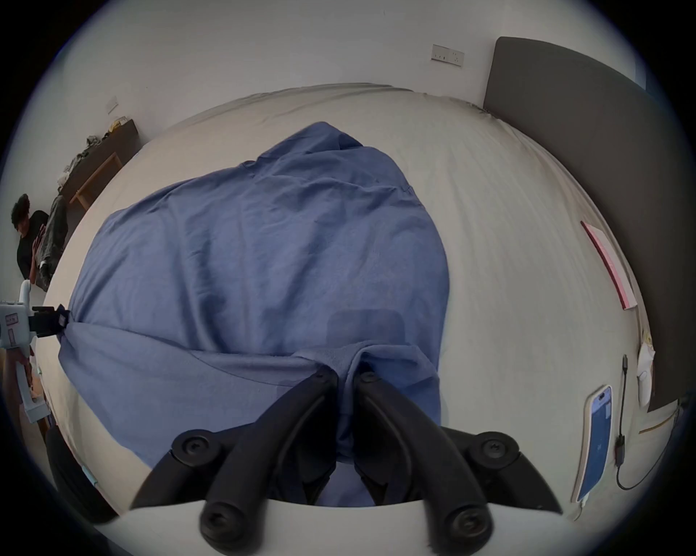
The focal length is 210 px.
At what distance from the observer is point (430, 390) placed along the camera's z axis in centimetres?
11.7

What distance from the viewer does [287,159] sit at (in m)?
0.22

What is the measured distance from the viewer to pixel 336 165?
8.60 inches

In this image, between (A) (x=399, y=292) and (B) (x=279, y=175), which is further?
(B) (x=279, y=175)

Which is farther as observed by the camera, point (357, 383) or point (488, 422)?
point (488, 422)

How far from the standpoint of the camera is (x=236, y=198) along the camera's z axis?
0.682 ft

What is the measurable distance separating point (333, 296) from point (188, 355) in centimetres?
13.3

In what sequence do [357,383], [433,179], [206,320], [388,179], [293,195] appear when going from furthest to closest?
1. [433,179]
2. [388,179]
3. [293,195]
4. [206,320]
5. [357,383]

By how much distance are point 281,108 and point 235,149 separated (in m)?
0.31

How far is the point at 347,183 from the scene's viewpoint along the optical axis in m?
0.20

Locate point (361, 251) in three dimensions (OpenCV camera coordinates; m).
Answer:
(0.011, -0.023, 0.173)

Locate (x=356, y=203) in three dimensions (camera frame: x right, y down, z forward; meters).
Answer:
(0.008, -0.075, 0.198)

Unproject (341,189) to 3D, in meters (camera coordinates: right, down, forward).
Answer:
(-0.007, -0.093, 0.202)

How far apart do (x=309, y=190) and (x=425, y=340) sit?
178 millimetres

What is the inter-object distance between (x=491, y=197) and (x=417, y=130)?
237 millimetres

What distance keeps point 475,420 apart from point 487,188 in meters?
0.30

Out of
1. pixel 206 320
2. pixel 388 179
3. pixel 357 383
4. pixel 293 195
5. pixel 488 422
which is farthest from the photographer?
pixel 388 179

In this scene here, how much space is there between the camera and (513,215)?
8.57 inches

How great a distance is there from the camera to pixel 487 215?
21.3cm

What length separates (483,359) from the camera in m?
0.13

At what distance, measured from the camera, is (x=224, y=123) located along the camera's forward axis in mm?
461

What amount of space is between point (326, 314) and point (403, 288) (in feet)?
0.20

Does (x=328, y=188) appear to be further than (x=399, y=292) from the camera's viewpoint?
Yes
